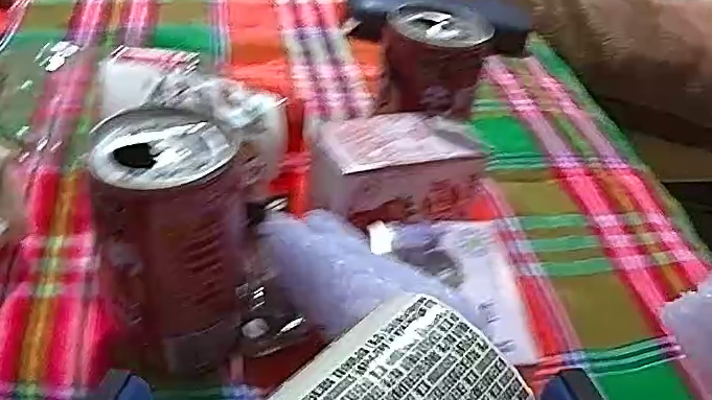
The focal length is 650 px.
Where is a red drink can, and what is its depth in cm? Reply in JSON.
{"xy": [167, 207], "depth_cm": 17.6}
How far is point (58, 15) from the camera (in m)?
0.429
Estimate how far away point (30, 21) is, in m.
0.421
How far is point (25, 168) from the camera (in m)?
0.292
